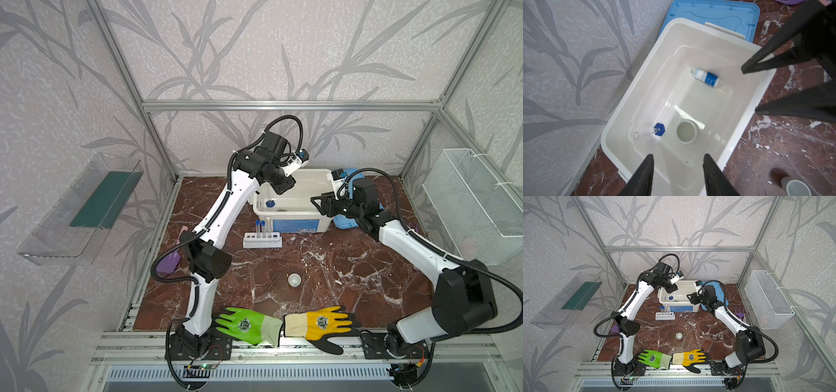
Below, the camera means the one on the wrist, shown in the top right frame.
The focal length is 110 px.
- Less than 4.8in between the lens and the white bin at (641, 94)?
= no
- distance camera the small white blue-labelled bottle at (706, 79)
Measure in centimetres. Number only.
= 35.5
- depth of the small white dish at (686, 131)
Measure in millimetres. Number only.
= 342
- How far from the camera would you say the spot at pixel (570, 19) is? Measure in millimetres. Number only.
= 249
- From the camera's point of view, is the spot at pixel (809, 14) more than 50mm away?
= yes
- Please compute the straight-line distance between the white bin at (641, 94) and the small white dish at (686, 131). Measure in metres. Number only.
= 0.171
